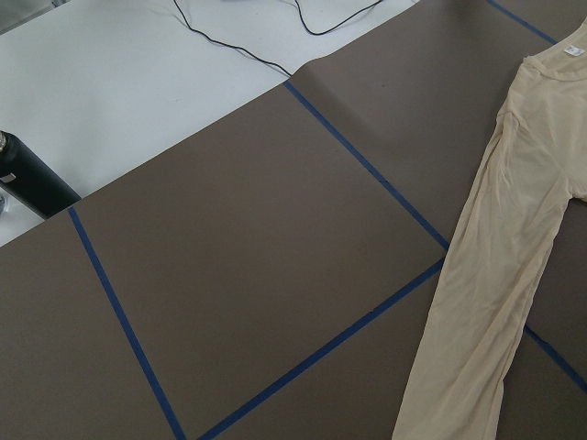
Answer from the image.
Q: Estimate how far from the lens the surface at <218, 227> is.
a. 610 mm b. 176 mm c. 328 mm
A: a
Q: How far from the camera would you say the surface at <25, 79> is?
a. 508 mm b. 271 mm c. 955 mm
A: c
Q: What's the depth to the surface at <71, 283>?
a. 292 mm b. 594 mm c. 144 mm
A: b
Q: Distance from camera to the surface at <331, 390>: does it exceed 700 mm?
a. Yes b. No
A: b
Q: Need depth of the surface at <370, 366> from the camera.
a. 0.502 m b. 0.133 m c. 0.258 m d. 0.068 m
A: a
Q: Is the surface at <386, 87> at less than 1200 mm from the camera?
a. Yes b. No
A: a
